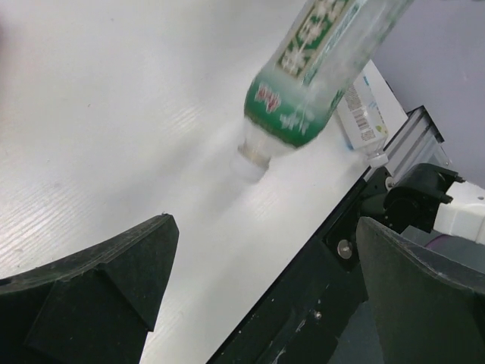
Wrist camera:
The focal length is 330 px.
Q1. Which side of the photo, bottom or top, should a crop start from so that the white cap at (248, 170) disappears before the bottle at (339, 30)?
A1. bottom

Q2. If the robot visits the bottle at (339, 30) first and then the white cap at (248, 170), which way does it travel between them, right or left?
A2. left

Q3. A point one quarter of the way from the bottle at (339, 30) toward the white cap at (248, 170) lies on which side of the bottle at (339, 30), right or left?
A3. left

